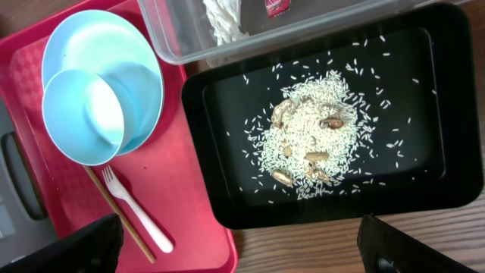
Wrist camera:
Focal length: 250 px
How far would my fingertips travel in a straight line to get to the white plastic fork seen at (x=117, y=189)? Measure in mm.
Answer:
approx. 319 millimeters
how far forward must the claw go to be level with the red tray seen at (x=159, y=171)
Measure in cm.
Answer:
approx. 22.0 centimeters
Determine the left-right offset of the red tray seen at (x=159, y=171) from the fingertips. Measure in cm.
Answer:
left: 11.5 centimeters
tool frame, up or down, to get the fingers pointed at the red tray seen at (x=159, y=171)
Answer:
down
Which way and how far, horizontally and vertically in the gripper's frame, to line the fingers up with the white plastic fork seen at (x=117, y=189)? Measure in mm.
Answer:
left: 181 millimeters / down: 147 millimeters
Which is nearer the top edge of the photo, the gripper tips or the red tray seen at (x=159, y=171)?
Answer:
the red tray seen at (x=159, y=171)
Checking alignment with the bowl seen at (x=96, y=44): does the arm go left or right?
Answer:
left
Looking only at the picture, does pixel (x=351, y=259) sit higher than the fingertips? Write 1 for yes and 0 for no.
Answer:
0
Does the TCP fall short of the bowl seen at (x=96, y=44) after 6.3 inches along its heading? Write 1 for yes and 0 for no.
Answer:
1
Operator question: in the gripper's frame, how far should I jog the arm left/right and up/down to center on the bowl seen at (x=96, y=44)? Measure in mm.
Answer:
left: 190 millimeters / up: 47 millimeters
